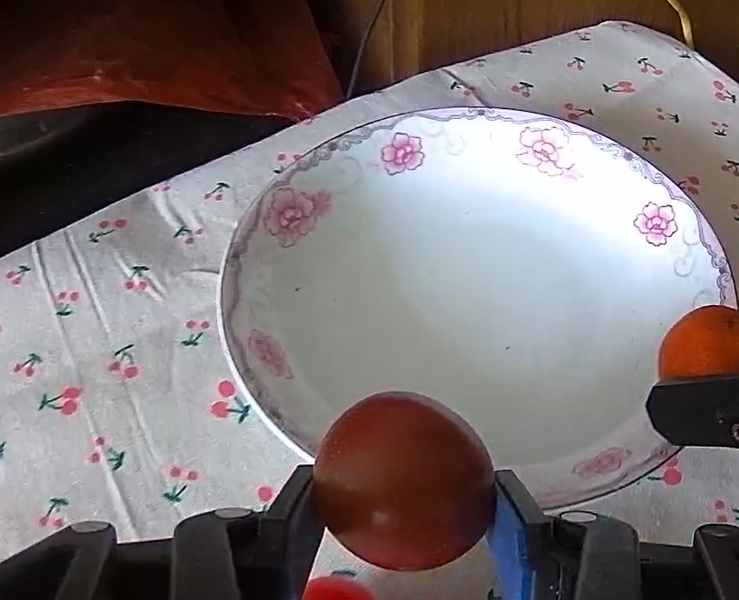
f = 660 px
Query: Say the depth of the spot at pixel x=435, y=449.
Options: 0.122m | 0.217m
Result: 0.122m
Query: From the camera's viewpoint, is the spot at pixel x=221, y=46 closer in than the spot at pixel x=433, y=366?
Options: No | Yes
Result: No
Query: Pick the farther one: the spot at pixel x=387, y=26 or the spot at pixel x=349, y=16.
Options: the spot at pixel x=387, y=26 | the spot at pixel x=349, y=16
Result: the spot at pixel x=349, y=16
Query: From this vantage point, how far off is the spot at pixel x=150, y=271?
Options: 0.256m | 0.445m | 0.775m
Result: 0.256m
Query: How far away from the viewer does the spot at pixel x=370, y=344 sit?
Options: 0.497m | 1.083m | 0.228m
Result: 0.228m
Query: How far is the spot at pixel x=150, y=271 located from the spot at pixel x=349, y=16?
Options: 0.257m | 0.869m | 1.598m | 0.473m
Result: 0.257m
